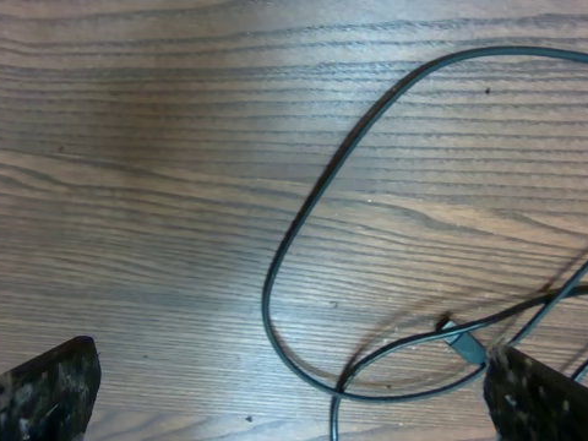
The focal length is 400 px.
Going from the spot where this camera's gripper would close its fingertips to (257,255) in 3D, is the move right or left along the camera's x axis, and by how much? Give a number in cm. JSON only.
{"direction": "left", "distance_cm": 2.0}

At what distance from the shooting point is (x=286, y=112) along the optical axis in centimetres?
19.7

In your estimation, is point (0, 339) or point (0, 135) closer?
point (0, 135)

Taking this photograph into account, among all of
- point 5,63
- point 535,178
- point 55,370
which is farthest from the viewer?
point 535,178

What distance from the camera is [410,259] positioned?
231 mm

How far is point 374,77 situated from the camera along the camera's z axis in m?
0.194

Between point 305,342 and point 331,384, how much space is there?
1.49 inches

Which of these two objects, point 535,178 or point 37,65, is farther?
point 535,178

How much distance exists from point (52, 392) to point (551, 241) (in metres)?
0.255

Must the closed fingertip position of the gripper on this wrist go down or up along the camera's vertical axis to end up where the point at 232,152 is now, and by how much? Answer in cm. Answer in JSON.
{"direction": "up", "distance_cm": 6.8}

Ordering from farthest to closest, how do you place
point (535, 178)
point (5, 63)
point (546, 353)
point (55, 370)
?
point (546, 353) > point (535, 178) > point (5, 63) > point (55, 370)

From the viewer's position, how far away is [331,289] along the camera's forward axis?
23.4 centimetres

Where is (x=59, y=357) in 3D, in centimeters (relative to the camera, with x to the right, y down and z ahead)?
(-4.8, 2.8, 8.1)

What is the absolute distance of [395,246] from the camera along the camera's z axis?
0.745 ft

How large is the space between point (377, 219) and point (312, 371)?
0.109 m

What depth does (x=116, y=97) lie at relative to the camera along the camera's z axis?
0.621 feet

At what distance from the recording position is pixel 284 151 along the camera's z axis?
0.668 feet

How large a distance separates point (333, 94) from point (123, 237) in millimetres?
133

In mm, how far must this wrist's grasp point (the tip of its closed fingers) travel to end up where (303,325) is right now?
149

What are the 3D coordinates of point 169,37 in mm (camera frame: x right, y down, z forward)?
(-57, -84, 182)

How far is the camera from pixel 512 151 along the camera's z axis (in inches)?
8.35

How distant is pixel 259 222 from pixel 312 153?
0.047 metres

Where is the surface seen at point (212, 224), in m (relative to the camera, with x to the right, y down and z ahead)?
(-0.044, 0.002, 0.215)

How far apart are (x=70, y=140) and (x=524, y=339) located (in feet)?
0.963

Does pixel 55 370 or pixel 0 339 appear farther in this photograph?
pixel 0 339

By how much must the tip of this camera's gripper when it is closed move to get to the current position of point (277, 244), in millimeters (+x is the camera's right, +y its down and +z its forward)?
(-9, -21, 126)

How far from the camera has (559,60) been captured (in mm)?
197
